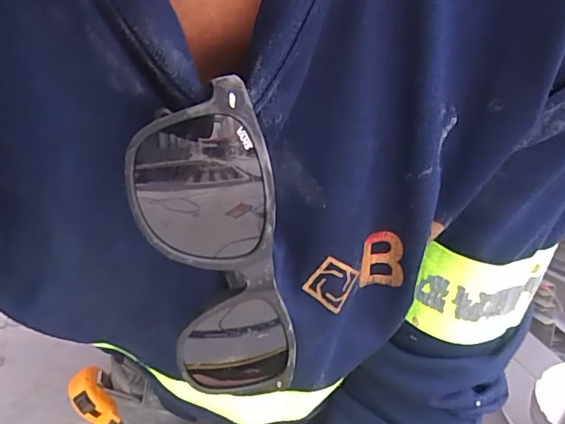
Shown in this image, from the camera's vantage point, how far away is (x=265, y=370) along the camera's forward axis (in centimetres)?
21.7

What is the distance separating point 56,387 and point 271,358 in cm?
54.2

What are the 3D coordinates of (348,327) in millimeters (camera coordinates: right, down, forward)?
(32, 55, 238)

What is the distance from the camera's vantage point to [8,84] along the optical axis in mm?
175

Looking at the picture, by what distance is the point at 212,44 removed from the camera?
19.5cm

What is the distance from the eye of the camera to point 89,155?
0.18 metres

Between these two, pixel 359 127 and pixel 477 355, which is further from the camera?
pixel 477 355

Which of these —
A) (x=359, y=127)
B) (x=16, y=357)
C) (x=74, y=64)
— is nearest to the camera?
(x=74, y=64)

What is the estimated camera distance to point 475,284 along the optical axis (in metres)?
0.24

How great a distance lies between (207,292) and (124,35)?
110mm

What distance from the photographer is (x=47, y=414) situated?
0.59m

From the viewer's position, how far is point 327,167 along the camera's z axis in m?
0.20

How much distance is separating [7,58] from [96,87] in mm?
31

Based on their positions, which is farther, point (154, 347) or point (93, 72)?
point (154, 347)

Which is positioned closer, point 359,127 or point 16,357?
point 359,127

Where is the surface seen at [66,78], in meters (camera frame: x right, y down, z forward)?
(-0.074, -0.046, 0.172)

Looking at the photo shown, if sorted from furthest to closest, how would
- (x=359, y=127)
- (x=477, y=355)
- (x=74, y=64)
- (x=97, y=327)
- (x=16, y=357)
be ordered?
1. (x=16, y=357)
2. (x=477, y=355)
3. (x=97, y=327)
4. (x=359, y=127)
5. (x=74, y=64)

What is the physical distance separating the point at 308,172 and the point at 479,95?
0.238 feet

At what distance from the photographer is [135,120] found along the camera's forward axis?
0.18 meters

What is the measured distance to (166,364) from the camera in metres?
0.25

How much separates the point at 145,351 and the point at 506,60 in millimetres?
204

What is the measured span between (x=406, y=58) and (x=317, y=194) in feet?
0.20

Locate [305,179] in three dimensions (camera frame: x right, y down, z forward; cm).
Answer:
(0.9, -1.3, 20.3)
